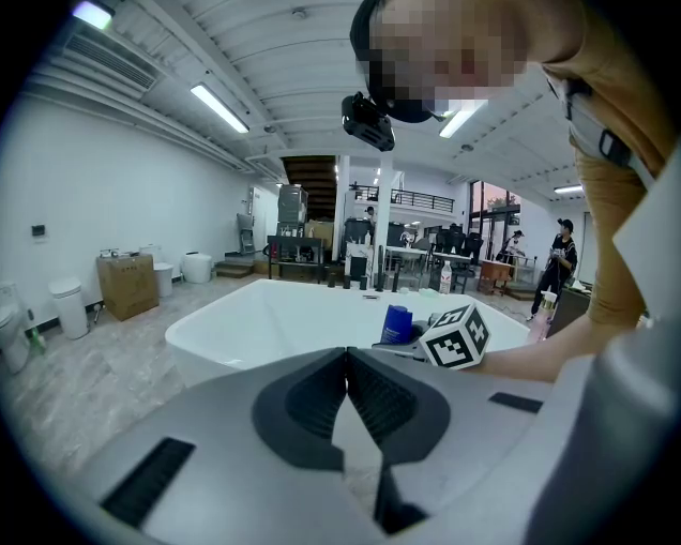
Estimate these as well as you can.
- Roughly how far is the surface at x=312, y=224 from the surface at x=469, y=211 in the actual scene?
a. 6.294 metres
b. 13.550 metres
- a. 6.294 metres
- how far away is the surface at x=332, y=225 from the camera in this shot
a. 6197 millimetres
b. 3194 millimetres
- b. 3194 millimetres
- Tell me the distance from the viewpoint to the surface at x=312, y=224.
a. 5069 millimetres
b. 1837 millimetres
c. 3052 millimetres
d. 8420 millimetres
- c. 3052 millimetres
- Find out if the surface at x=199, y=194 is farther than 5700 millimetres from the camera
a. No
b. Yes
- a. No
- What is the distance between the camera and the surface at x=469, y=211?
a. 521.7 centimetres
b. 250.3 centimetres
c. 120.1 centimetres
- a. 521.7 centimetres
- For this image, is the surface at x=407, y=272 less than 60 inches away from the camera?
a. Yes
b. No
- b. No
